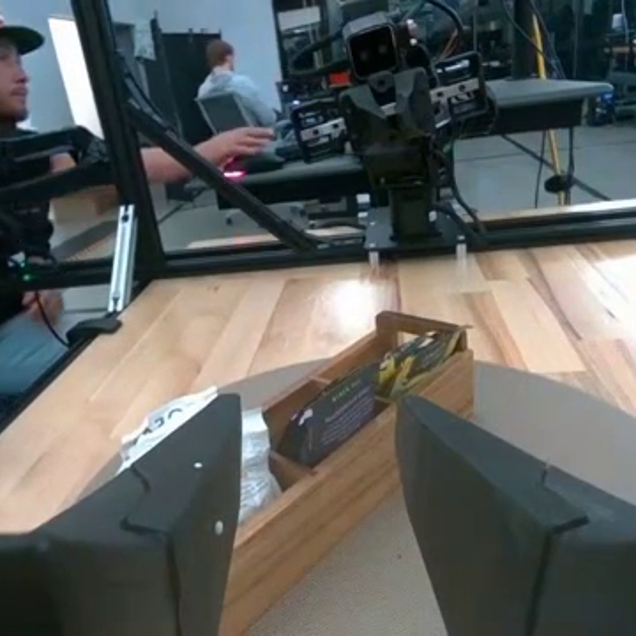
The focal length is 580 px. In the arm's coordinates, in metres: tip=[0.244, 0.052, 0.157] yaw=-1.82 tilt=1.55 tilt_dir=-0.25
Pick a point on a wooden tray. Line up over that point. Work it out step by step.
Wooden tray: at (336, 492)
Spot straight below the gripper: below the image
Offset right in the image ≈ 0.005 m
Offset up in the image ≈ 0.154 m
Image right, in the arm's axes = (cos(yaw), sin(yaw)) = (cos(-1.82), sin(-1.82)) = (-0.247, -0.969)
Image up, in the arm's axes = (-sin(yaw), cos(yaw)) = (0.969, -0.247)
Move = offset right · image right + offset up · image up = 0.005 · (-0.247, -0.969) + 0.154 · (0.969, -0.247) = (0.148, -0.043) m
Goal = tip + move = (0.244, 0.052) + (0.148, -0.043) = (0.392, 0.009) m
Length of the move = √(0.148² + (-0.043)²) = 0.154 m
Lined up to begin with (within 0.02 m)? 0.154 ≥ 0.02, so no
